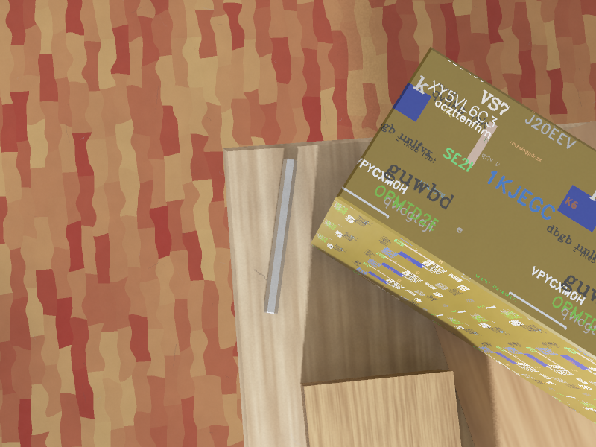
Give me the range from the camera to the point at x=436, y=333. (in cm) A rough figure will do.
63 cm.
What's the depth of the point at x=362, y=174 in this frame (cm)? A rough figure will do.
43 cm.
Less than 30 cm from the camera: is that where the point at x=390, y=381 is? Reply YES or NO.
NO.
